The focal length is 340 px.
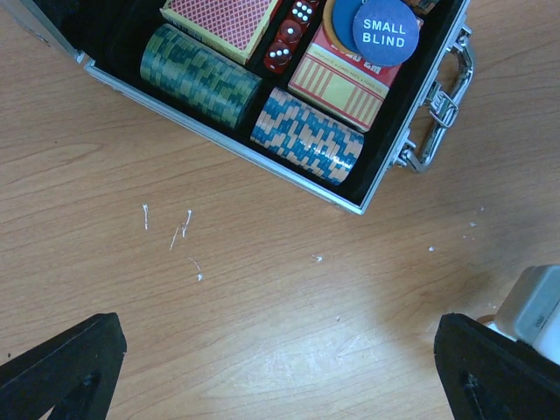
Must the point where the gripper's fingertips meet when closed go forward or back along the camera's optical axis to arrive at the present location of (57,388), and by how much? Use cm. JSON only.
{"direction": "back", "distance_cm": 2.6}

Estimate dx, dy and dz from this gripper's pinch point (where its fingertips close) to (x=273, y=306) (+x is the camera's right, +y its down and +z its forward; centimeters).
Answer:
(-0.3, 3.8, 16.7)

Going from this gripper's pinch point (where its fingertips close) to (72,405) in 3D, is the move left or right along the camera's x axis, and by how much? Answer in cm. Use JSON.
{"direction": "left", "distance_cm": 4.9}

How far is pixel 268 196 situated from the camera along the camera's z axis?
0.851ft

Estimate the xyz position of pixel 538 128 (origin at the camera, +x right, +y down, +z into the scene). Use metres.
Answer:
(0.222, -0.071, 0.286)

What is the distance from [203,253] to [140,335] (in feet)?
0.249

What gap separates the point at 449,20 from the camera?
9.48 inches

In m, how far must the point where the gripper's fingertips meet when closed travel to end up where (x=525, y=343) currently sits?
0.133

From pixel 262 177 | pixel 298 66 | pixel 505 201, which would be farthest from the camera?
pixel 505 201

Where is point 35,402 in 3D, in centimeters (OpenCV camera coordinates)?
(-4.5, 3.5, 6.3)

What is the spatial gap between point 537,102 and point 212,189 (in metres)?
0.280

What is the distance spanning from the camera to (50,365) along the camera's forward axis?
0.218 ft

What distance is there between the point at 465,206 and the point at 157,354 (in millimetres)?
269

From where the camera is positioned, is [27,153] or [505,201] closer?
[27,153]

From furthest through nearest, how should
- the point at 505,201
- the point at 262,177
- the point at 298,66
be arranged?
the point at 505,201
the point at 262,177
the point at 298,66

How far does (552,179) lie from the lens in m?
0.289

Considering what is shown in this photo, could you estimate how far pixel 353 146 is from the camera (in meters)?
0.220

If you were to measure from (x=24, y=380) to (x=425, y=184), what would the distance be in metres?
0.276

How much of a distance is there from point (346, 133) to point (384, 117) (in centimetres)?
3.9

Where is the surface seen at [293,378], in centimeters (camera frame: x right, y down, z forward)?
(1.3, 12.9, 26.5)

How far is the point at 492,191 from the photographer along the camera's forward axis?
282 millimetres

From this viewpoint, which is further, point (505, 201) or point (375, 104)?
point (505, 201)

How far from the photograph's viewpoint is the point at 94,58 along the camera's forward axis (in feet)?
0.687

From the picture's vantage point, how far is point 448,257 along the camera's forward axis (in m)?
0.279

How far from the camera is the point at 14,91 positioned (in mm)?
236

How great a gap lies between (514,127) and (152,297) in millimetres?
321
